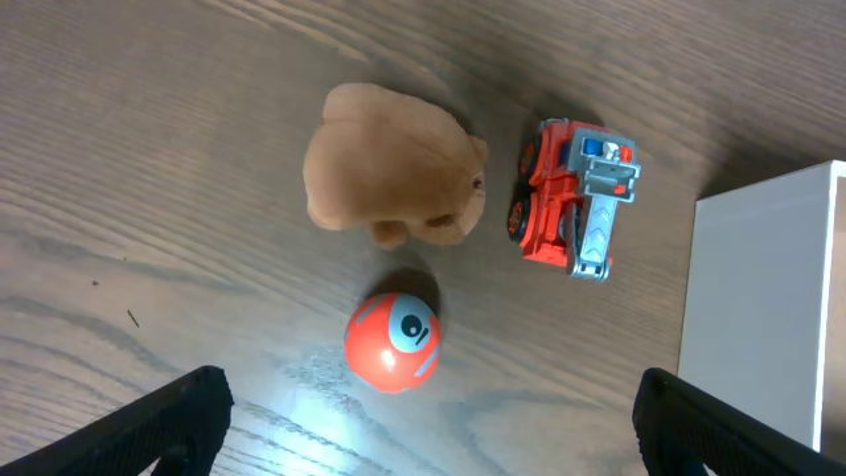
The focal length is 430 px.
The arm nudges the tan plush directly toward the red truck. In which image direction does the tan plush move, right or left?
Right
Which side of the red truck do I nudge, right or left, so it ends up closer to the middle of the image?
Right
